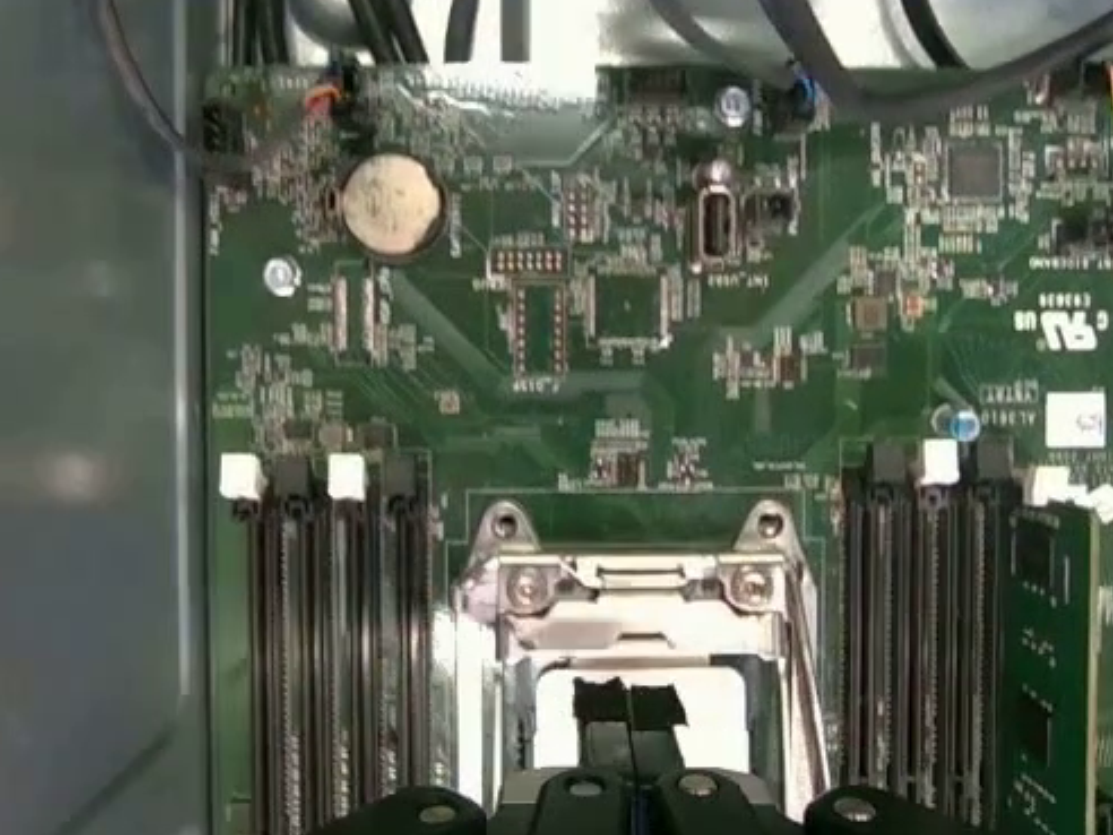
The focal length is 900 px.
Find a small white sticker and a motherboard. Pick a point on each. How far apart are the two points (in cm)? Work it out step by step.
Small white sticker: at (1071, 412), depth ≈ 19.2 cm
Motherboard: at (881, 437), depth ≈ 19.7 cm
Gap in the image plane ≈ 4.0 cm
Depth gap = 19.7 - 19.2 = 0.5 cm
Total distance = sqrt(gap in the image plane^2 + depth gap^2) = sqrt(4.0^2 + 0.5^2) = 4.0 cm
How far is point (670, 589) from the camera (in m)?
0.185
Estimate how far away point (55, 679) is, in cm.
13.7
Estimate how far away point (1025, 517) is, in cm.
18.0
